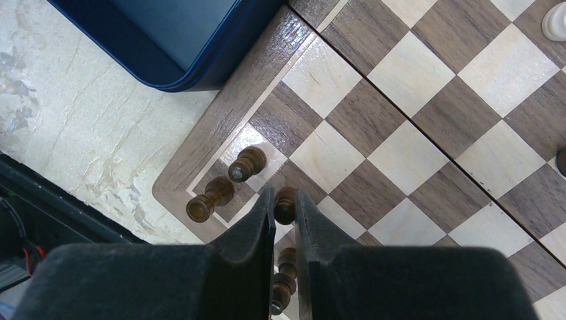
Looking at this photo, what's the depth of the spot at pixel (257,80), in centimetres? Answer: 15.5
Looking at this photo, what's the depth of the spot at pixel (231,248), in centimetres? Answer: 7.4
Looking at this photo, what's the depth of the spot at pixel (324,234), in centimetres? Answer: 8.7
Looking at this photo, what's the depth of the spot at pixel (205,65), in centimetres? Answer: 13.1
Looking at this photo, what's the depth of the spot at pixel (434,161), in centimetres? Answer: 14.8
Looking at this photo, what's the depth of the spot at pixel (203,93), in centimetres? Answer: 19.0
